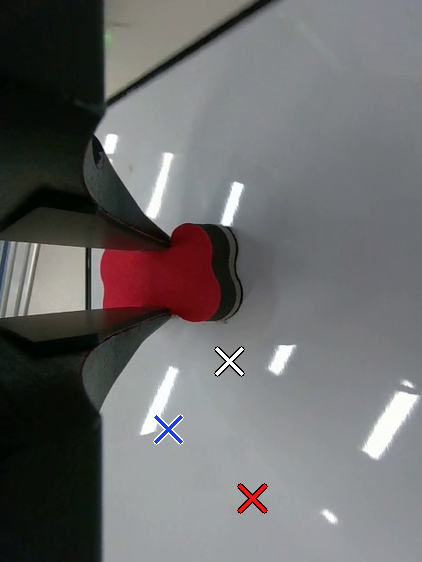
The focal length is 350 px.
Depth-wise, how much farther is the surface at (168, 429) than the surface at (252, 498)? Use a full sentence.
How much farther the surface at (168, 429) is than the surface at (252, 498) from the camera: 1.4 in.
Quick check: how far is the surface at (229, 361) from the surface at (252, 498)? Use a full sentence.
The distance of the surface at (229, 361) from the surface at (252, 498) is about 2.2 in.
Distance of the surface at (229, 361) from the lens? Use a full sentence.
The surface at (229, 361) appears at a camera distance of 5.8 in.
